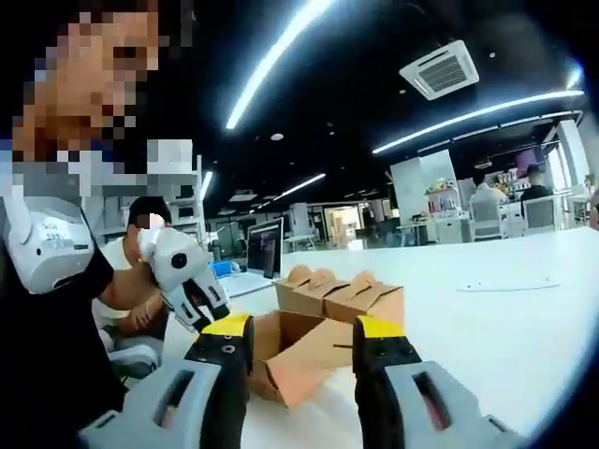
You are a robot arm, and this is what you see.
Operator: I need the actual distance from the box at pixel <295, 351> to the spot at pixel <238, 118>, not the on-screen one. Tell me briefly.
Robot: Around 2.80 m.
Operator: Which lies at a shorter distance from the camera: the spot at pixel <336, 122> or the spot at pixel <238, 118>? Tell me briefly.
Robot: The spot at pixel <238, 118> is nearer the lens.
Operator: Depth check: is the box at pixel <295, 351> in front of the spot at pixel <271, 116> from the camera's point of view?
Robot: yes
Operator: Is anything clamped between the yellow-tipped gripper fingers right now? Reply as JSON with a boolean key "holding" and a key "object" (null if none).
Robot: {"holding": false, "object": null}
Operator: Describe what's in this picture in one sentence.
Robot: A gripper with yellow fingertips faces an open cardboard box on a white table, with more brown boxes and a laptop behind it, a person on the left, and others seated in an office with a dark ceiling and strip lights.
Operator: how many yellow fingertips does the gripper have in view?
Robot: Two yellow fingertips
